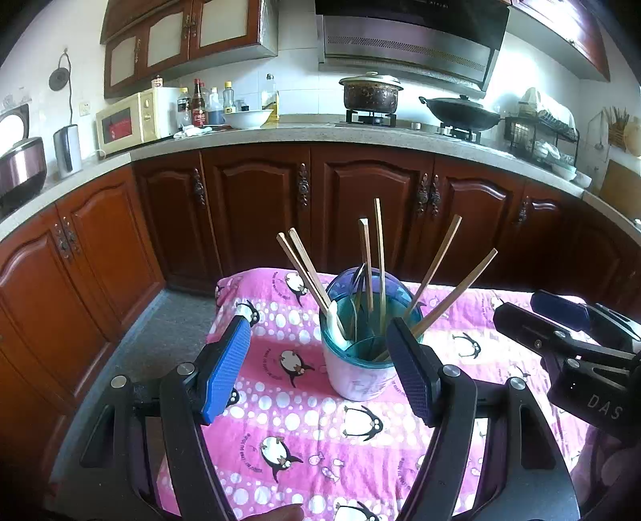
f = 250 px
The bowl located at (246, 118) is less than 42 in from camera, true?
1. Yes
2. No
1.
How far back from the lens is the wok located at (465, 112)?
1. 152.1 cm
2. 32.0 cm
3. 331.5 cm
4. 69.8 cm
4.
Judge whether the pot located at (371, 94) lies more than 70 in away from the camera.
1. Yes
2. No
2.
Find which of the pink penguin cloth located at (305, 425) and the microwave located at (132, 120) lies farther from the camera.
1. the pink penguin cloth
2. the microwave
2.
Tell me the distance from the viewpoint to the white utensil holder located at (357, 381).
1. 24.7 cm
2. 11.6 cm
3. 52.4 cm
1.
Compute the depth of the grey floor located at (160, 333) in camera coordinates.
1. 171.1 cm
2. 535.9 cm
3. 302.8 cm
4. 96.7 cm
4.
